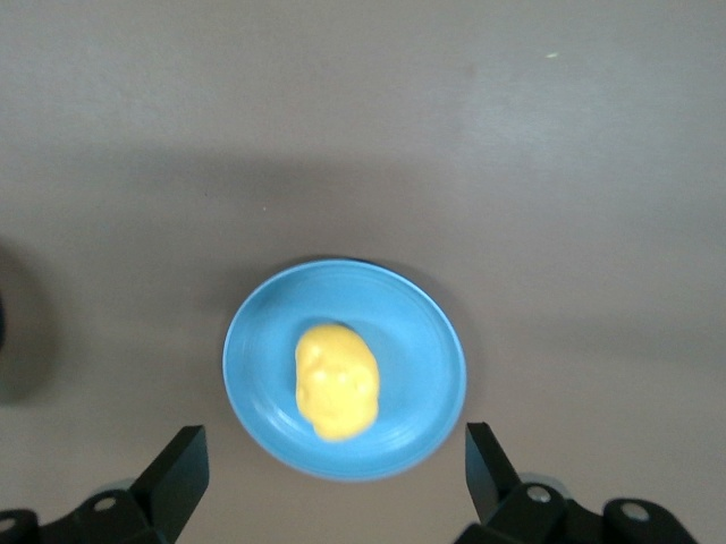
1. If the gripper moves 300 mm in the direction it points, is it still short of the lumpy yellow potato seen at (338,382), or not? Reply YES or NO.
NO
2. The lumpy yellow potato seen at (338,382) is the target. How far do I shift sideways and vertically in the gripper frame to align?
left: 8 mm / down: 39 mm
